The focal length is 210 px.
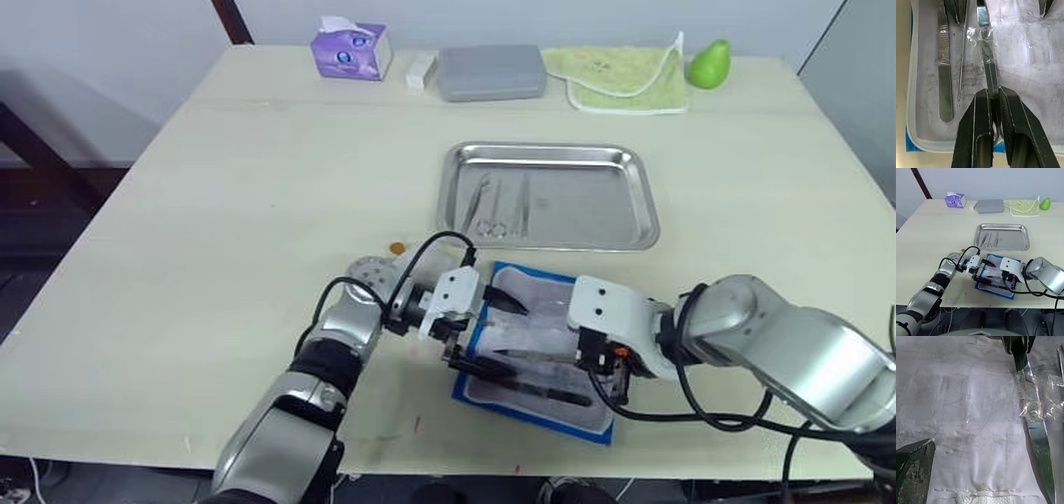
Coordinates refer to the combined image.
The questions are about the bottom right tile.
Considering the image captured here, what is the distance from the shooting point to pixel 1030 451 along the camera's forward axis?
0.099 meters

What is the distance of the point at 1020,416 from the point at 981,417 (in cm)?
2.1

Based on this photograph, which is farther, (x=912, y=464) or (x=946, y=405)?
(x=946, y=405)

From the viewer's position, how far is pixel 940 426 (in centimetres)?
11.1

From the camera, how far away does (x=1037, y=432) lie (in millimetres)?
106

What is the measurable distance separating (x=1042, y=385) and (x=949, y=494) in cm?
8.3

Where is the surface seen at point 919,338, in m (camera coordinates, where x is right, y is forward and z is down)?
(-0.048, 0.171, -0.065)

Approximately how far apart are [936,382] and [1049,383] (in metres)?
0.070

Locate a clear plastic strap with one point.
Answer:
(1041, 401)

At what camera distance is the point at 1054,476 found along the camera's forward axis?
90 mm

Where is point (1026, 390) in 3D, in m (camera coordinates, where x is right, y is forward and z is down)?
(0.028, 0.126, -0.017)

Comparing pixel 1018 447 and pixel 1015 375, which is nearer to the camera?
pixel 1018 447

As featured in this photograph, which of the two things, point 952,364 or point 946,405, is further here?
point 952,364

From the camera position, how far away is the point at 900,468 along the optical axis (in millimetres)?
68

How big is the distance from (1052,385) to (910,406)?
0.085 metres

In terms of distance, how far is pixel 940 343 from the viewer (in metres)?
0.166

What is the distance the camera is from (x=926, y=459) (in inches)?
3.48

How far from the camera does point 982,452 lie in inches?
3.93
